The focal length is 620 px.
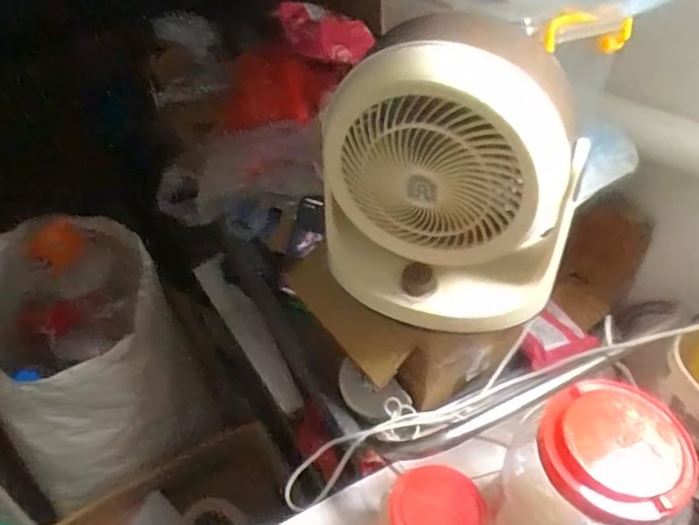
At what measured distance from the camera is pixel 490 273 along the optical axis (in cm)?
63.3

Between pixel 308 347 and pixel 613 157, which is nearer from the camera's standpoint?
pixel 613 157

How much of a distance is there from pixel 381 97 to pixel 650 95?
408mm

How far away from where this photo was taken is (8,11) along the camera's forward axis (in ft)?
2.768

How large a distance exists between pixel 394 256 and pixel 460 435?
0.626ft

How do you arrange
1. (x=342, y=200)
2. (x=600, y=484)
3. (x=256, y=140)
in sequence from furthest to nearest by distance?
(x=256, y=140) → (x=342, y=200) → (x=600, y=484)

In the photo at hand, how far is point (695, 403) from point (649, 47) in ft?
1.307

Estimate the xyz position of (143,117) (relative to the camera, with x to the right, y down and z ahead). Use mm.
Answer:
(-341, -240, 1002)

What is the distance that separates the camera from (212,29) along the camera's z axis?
3.454 feet

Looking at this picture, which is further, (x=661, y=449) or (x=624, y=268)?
(x=624, y=268)

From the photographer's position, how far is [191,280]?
1208 mm

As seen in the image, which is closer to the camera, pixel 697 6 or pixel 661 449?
pixel 661 449

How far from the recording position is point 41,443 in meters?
0.932

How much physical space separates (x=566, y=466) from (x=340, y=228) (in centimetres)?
32.6

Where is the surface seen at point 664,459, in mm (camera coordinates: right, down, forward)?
(258, 161, 517)

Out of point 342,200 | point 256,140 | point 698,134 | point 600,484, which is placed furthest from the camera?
point 256,140

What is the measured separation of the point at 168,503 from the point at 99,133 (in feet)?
2.180

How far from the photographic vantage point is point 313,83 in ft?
2.887

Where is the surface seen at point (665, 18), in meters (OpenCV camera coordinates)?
(0.335, -0.259, 0.670)

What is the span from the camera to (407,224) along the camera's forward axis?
596 mm

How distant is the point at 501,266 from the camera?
63.5cm

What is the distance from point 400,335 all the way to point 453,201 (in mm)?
183

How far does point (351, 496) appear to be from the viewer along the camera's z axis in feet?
2.266
